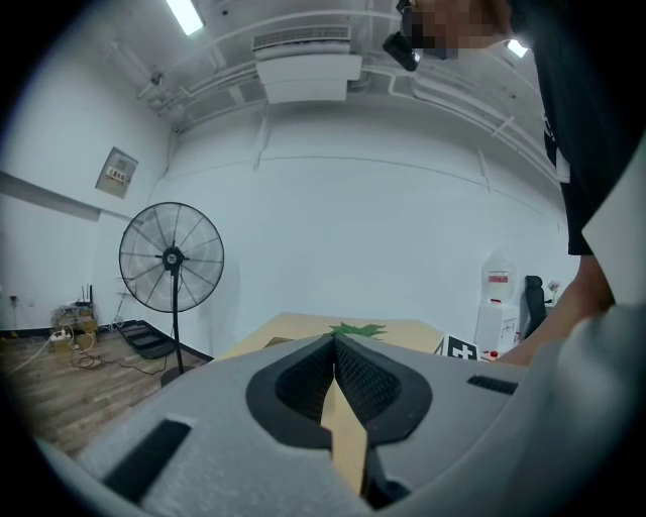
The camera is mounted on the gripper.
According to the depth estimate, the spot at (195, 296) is 91.4 cm from the camera.
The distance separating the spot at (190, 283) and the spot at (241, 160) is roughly 129.9 cm.
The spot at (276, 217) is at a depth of 124.0 cm.
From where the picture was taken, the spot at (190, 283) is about 90.1 cm away.
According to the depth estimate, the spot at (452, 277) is 111.6 cm from the camera.
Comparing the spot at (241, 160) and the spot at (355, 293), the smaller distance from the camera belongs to the spot at (355, 293).
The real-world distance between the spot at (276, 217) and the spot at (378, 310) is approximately 112.9 cm.
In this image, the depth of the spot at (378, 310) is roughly 112.6 cm.
